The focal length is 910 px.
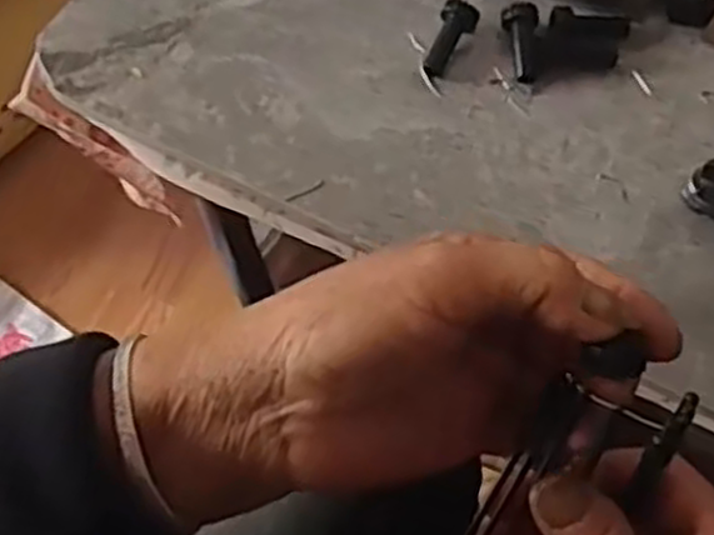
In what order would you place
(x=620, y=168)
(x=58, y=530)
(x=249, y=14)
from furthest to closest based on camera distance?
(x=249, y=14), (x=620, y=168), (x=58, y=530)

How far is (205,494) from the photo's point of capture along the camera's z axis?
0.264 metres

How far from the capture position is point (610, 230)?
0.393 metres

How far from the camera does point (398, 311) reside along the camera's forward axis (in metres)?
0.247

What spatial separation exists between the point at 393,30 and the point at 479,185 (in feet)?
0.310

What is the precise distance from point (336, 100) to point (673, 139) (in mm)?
158

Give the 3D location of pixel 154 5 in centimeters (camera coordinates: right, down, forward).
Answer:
(-9.9, -13.0, 45.0)

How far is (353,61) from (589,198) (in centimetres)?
13.0

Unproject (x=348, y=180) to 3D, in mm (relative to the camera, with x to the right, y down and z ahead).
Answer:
(-3, -39, 408)

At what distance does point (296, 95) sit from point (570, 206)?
0.449ft

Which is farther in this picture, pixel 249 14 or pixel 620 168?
pixel 249 14

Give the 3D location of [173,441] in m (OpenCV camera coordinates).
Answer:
(-0.050, 0.047, 0.260)

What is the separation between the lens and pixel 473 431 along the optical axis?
0.299 meters

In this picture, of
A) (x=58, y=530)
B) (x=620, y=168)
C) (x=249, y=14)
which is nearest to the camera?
(x=58, y=530)

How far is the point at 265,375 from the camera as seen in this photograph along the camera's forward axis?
25.4 centimetres

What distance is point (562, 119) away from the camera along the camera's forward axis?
0.416 meters

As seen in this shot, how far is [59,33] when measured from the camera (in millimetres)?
444

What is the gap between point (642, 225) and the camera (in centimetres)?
39.2

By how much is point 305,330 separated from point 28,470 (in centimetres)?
8.0

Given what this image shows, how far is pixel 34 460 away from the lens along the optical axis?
0.822ft

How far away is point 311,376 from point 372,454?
38 mm

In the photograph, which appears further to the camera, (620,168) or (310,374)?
(620,168)
